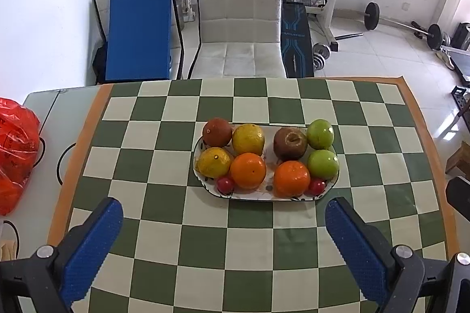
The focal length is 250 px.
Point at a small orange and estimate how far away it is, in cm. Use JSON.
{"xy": [248, 170], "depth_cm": 40.3}
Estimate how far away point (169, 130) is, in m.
0.528
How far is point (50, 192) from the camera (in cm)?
44.8
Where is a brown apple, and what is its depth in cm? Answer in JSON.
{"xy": [291, 142], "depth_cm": 42.6}
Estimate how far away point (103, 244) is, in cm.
8.1
